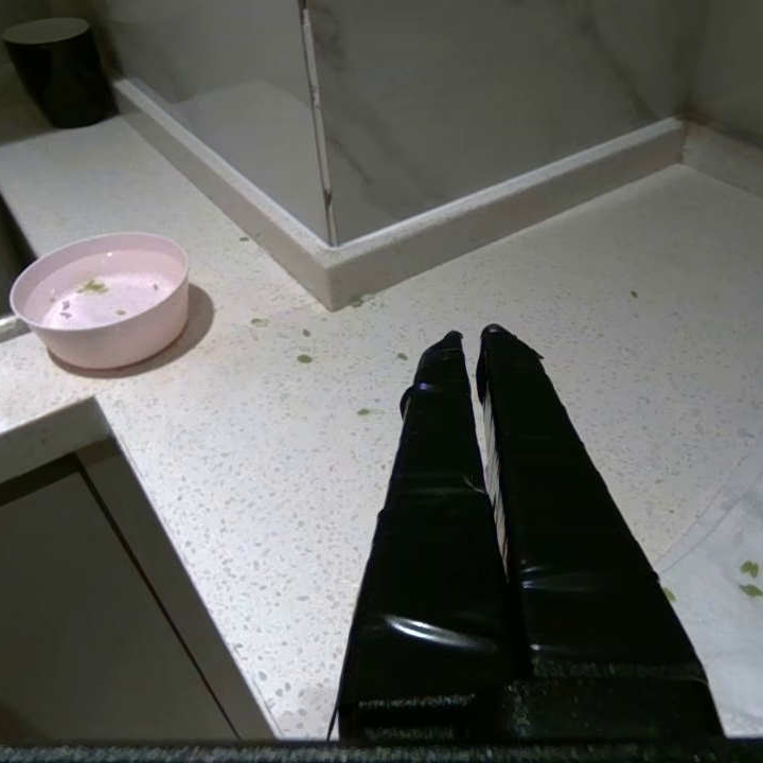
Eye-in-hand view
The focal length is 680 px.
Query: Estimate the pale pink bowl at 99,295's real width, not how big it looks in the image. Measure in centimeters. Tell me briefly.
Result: Somewhere near 12.8 cm.
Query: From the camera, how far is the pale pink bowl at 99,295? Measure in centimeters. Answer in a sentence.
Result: I'd say 54.1 cm.
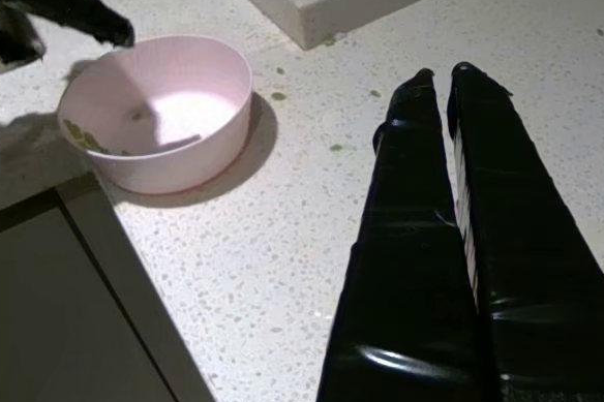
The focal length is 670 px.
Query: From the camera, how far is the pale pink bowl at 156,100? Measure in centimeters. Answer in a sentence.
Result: I'd say 48.1 cm.
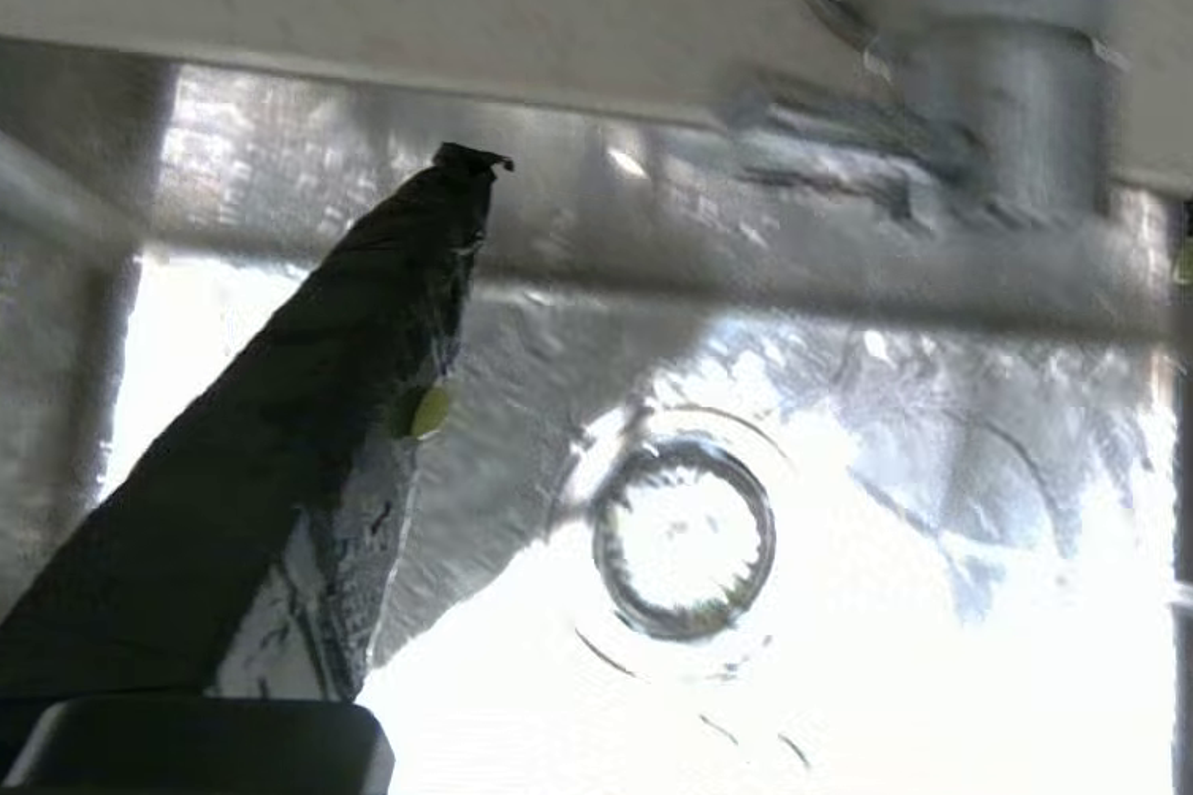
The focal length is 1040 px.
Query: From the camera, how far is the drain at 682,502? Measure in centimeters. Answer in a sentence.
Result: I'd say 44.2 cm.
